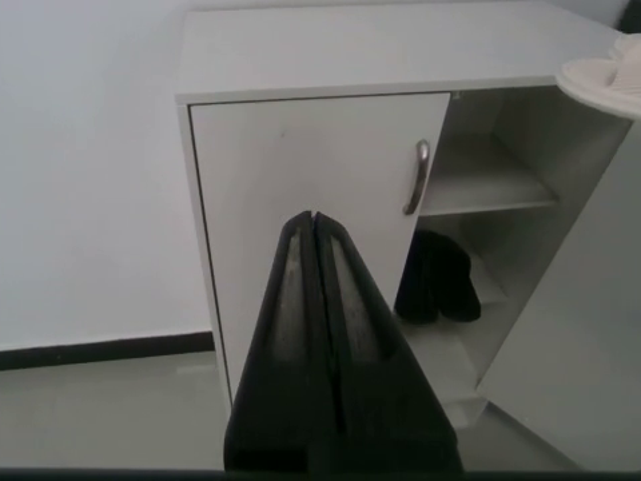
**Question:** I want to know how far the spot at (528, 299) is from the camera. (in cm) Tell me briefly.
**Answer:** From where the picture was taken, the spot at (528, 299) is about 76.1 cm away.

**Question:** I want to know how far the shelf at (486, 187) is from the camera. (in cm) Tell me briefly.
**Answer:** From where the picture was taken, the shelf at (486, 187) is about 68.7 cm away.

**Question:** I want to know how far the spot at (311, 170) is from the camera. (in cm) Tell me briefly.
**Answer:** From where the picture was taken, the spot at (311, 170) is about 44.0 cm away.

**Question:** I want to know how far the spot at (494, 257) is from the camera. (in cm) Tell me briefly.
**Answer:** From where the picture was taken, the spot at (494, 257) is about 86.3 cm away.

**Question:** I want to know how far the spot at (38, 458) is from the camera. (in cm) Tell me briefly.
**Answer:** From where the picture was taken, the spot at (38, 458) is about 86.1 cm away.

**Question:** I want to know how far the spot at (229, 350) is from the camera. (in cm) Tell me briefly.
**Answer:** From where the picture was taken, the spot at (229, 350) is about 60.5 cm away.

